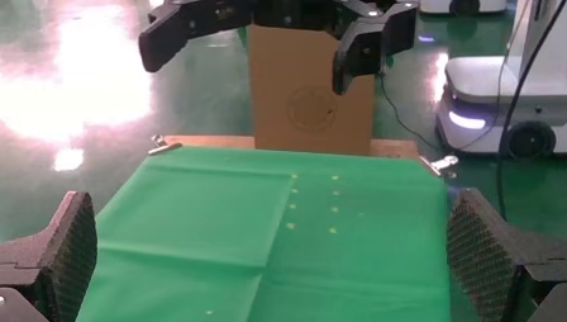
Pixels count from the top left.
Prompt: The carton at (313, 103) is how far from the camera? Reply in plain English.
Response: The camera depth at the carton at (313, 103) is 187 centimetres.

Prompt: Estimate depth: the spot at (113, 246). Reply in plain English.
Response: The image puts the spot at (113, 246) at a depth of 87 centimetres.

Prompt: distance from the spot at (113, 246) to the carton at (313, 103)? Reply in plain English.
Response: The straight-line distance between the spot at (113, 246) and the carton at (313, 103) is 111 centimetres.

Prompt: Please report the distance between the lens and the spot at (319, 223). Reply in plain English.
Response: The z-distance from the camera to the spot at (319, 223) is 93 centimetres.

